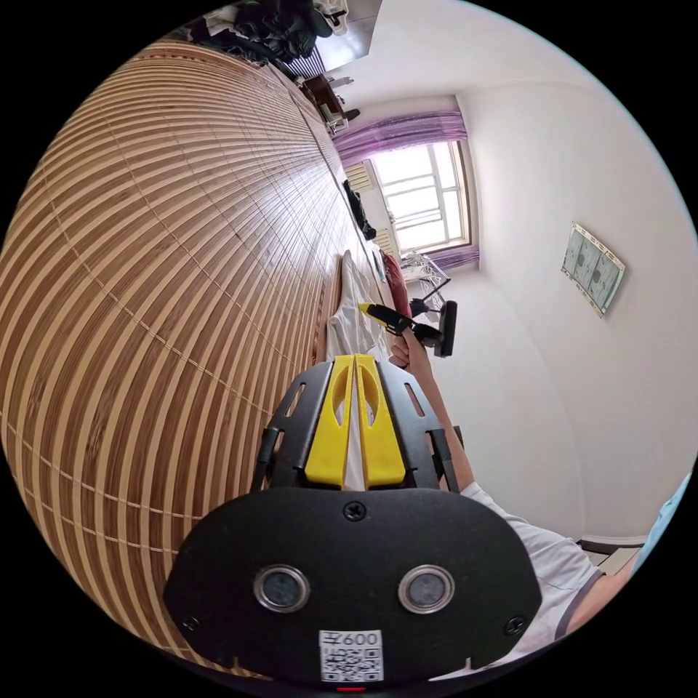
**Question:** What distance is there between the surface at (412, 420) and the surface at (243, 456)?
A) 0.06 meters B) 0.12 meters
**Answer:** B)

**Question:** what depth is the surface at (457, 236) at
A) 3.78 meters B) 2.14 meters
**Answer:** A)

**Question:** From the camera, how far is the surface at (243, 456)?
A) 0.03 meters B) 0.06 meters C) 0.27 meters D) 0.13 meters
**Answer:** D)

**Question:** Roughly how far is the surface at (519, 251) from the surface at (457, 236) in the actual scene?
A) 2.80 meters B) 1.69 meters C) 1.02 meters
**Answer:** B)

**Question:** Let me know whether the surface at (412, 420) is farther from the camera than 0.05 meters.
A) No B) Yes
**Answer:** B)

